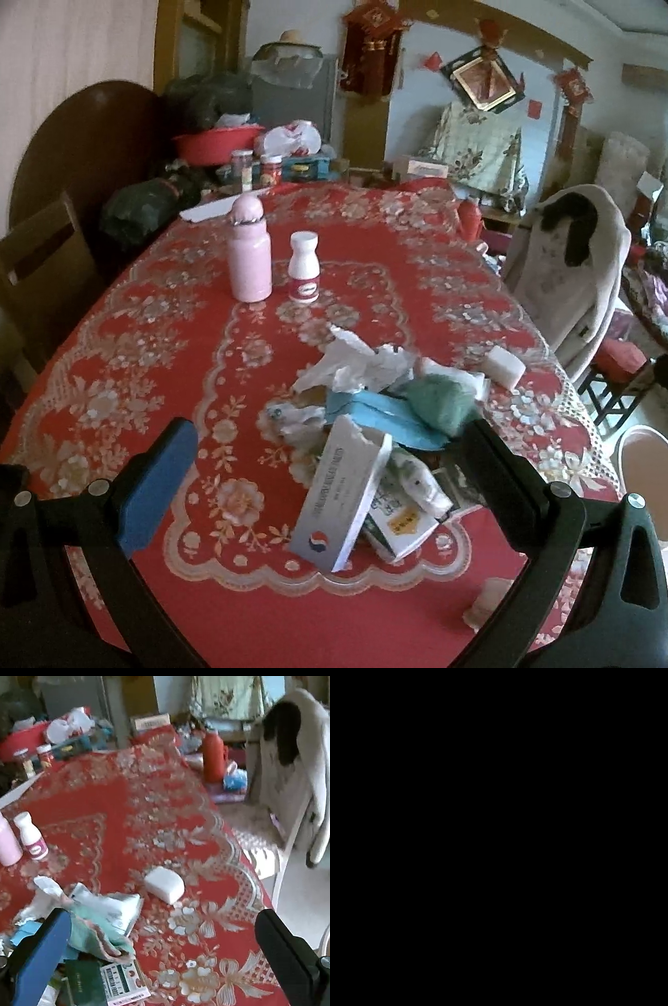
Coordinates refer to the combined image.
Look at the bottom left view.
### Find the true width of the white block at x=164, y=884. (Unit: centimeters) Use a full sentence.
To fit around the white block at x=164, y=884, the fingers should spread 6.6 cm.

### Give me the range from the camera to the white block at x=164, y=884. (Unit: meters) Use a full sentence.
In camera coordinates, the white block at x=164, y=884 has a depth of 0.366 m.

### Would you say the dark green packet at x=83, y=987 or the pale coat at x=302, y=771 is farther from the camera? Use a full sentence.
Looking at the dark green packet at x=83, y=987 and the pale coat at x=302, y=771, the one further back is the pale coat.

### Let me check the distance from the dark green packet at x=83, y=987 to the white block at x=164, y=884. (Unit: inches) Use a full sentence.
The segment joining the dark green packet at x=83, y=987 and the white block at x=164, y=884 has a length of 7.6 in.

